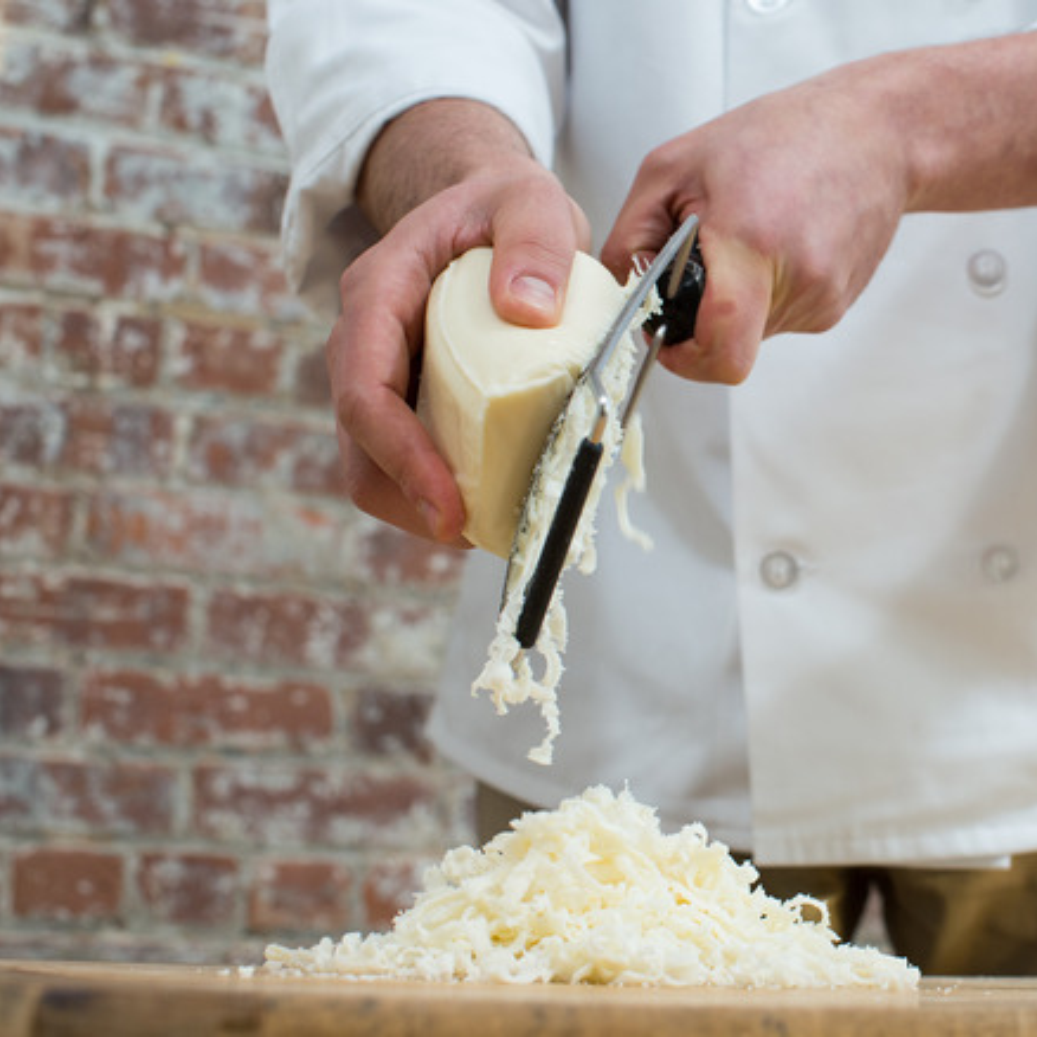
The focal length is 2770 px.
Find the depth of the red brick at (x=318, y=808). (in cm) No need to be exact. ~221 cm
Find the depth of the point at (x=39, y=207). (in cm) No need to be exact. ~217 cm
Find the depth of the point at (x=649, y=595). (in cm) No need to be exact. ~165 cm
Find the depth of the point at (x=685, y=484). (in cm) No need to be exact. ~167 cm
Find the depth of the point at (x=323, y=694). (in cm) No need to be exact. ~222 cm
